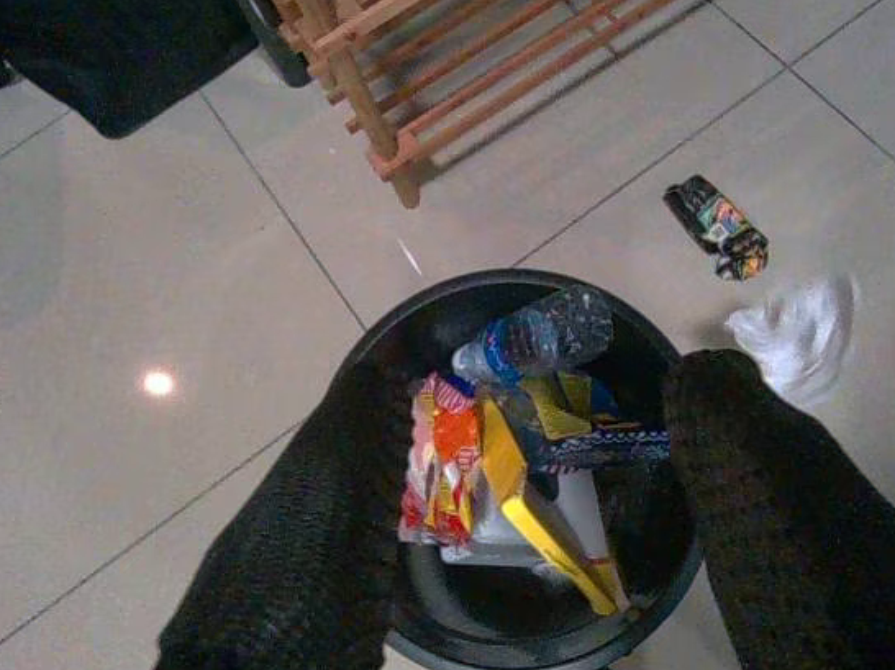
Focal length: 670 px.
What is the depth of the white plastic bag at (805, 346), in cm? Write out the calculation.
Actual span ≈ 10.4 cm
Opposite edges: (785, 292), (823, 391)
Span in pixels = sqrt((823 - 785)^2 + (391 - 292)^2) = 106 px
Distance from the camera = focal length * actual span / span in pixels = 670 * 10.4 / 106 = 65.7 cm
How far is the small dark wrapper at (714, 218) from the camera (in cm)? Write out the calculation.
Actual span ≈ 12.1 cm
Opposite edges: (687, 180), (755, 275)
Span in pixels = sqrt((755 - 687)^2 + (275 - 180)^2) = 117 px
Distance from the camera = focal length * actual span / span in pixels = 670 * 12.1 / 117 = 69.3 cm
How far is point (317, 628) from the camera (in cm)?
6.0
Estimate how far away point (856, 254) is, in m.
0.671
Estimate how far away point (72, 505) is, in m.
0.717
